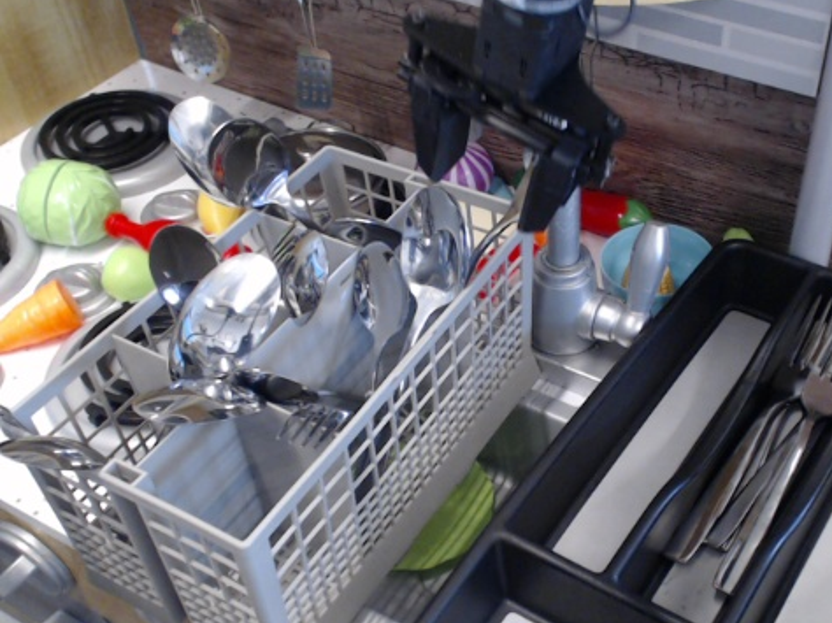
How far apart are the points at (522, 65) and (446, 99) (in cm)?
5.7
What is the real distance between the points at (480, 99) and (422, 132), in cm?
3.4
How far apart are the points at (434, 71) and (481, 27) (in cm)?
4.1
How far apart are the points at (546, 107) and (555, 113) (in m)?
0.004
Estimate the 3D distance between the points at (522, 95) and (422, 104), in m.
0.051
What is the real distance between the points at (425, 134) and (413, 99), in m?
0.018
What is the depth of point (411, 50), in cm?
44.3
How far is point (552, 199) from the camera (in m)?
0.450
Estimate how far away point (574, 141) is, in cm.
43.1
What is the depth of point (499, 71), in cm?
41.6
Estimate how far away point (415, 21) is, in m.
0.430
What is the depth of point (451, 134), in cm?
48.4
